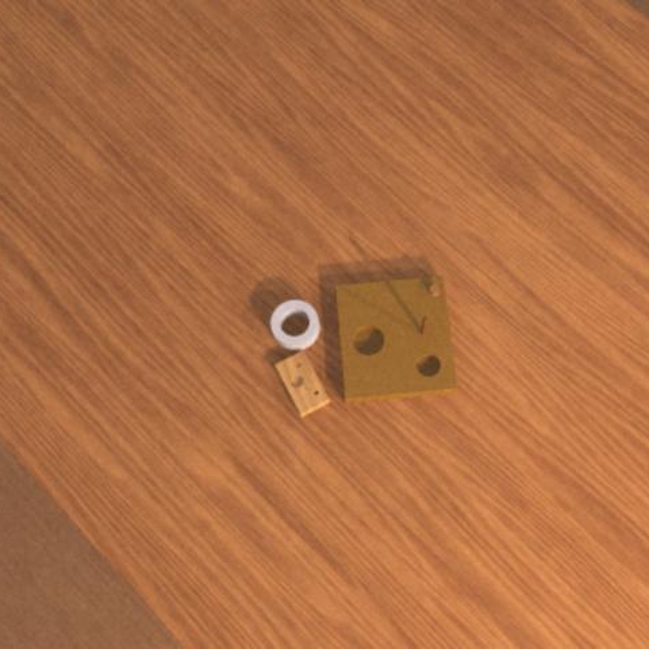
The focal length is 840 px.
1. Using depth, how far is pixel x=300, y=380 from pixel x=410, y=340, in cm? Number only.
12
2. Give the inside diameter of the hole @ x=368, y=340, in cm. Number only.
3
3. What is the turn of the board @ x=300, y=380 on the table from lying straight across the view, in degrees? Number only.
63
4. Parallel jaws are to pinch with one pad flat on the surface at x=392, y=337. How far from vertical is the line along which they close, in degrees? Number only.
0
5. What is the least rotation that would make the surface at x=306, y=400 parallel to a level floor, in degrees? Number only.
1
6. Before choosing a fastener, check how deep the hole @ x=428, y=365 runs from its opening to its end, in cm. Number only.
1
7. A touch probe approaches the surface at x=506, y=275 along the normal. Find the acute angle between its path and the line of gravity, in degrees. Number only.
0
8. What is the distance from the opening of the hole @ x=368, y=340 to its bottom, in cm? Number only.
1
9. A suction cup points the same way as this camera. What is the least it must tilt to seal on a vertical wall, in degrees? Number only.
70
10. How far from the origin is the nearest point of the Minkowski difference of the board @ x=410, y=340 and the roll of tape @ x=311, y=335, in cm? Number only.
2
